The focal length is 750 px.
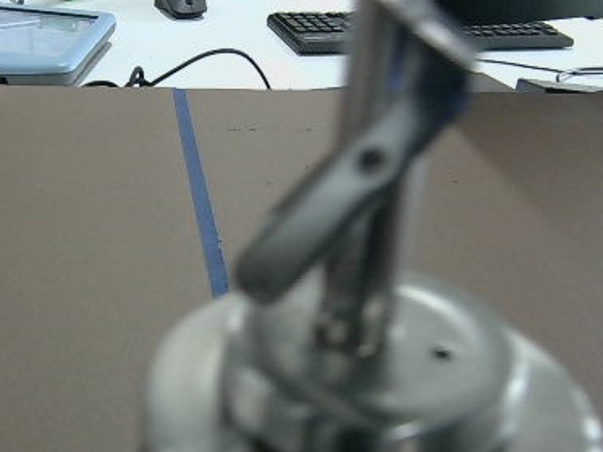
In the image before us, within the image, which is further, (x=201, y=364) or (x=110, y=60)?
(x=110, y=60)

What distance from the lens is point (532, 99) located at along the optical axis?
656 mm

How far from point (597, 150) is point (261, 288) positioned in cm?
51.8

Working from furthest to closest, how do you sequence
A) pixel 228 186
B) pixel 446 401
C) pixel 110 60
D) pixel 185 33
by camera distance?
pixel 185 33 > pixel 110 60 > pixel 228 186 > pixel 446 401

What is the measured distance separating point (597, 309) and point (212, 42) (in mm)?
720

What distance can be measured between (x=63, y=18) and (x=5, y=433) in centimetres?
76.4

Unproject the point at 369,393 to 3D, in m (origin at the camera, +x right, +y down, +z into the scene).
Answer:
(0.010, 0.026, 0.119)

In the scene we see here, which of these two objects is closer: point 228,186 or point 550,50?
point 228,186

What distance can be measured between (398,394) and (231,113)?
459mm

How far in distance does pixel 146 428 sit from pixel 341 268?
0.043 m

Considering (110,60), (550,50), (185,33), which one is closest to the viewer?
(110,60)

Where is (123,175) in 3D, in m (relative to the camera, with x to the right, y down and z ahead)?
(-0.112, -0.032, 0.462)

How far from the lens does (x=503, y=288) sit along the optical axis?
1.347 ft

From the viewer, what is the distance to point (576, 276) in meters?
0.429

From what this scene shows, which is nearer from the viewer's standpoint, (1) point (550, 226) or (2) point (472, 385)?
(2) point (472, 385)

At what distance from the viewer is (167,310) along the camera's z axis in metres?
0.356

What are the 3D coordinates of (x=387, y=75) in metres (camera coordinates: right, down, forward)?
(0.014, -0.025, 0.123)

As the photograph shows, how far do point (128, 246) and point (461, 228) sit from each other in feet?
0.650

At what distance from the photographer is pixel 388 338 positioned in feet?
0.430

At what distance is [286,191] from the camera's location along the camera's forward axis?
0.471m

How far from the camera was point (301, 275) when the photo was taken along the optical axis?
0.121 meters

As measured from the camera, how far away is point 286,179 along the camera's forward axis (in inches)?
19.00

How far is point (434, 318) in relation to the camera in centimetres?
13.6
